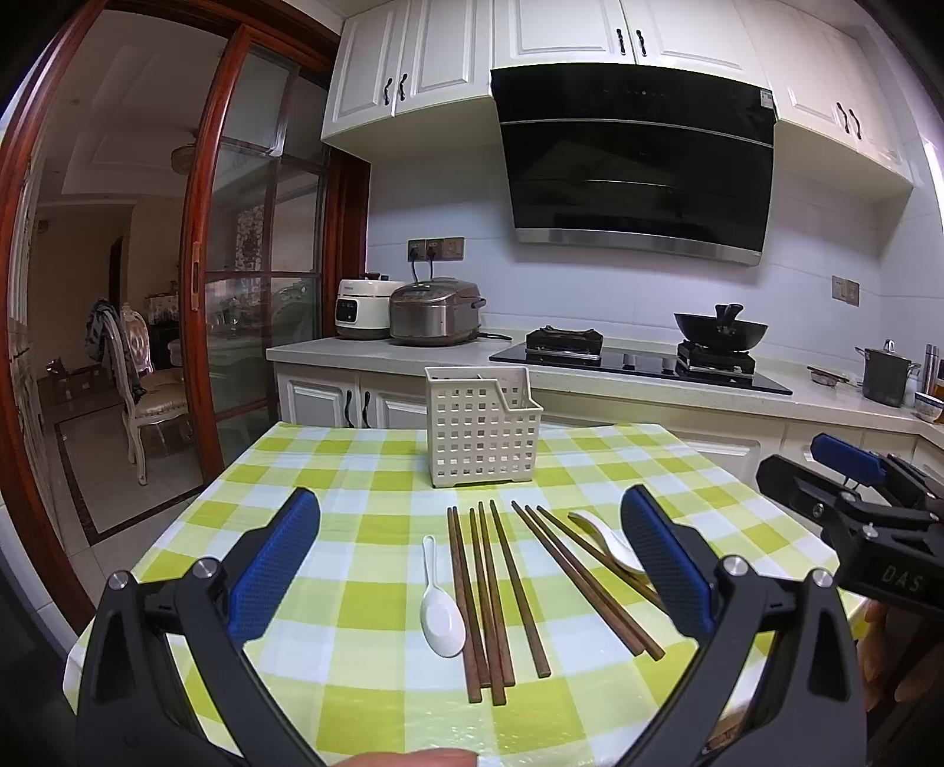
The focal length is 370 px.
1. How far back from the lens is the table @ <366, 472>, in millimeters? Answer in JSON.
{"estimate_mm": 505}
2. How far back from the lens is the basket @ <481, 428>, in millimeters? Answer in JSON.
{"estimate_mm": 459}
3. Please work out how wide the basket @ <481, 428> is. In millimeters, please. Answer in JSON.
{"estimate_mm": 146}
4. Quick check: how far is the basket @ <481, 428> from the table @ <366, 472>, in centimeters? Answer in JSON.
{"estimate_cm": 18.5}
